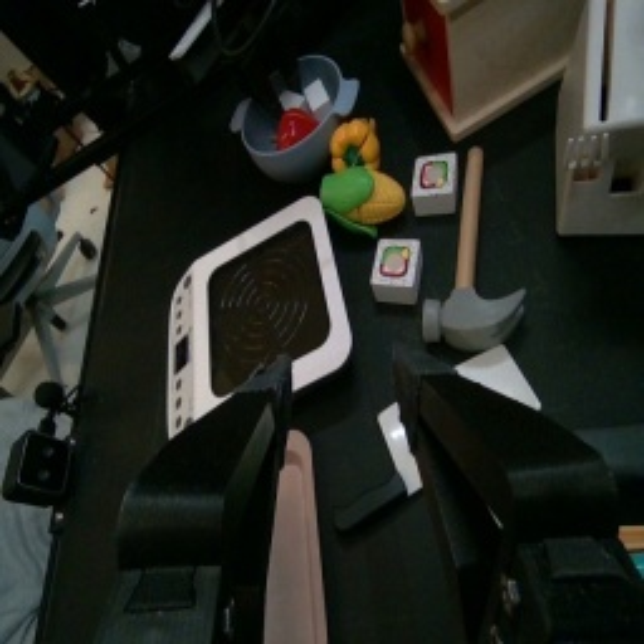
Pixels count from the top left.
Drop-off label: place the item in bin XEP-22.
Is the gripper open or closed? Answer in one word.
Open
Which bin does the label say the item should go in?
The item should go in bin XEP-22.
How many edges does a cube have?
A cube has twelve edges.
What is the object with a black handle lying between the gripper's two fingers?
It is a toy knife with a white blade.
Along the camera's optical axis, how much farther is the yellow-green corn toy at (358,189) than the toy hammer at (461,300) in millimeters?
65 mm.
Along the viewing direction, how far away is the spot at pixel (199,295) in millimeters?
Somewhere near 393 mm.
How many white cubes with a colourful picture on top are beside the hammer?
There are two of them.
